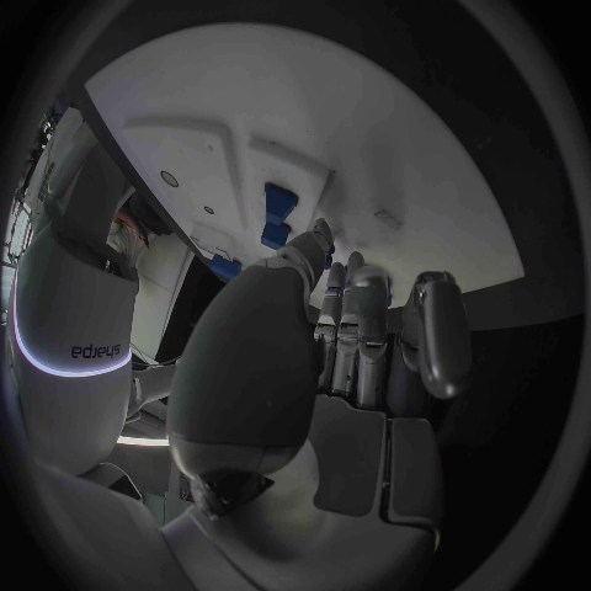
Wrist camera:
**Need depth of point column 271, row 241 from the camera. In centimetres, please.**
12.3cm

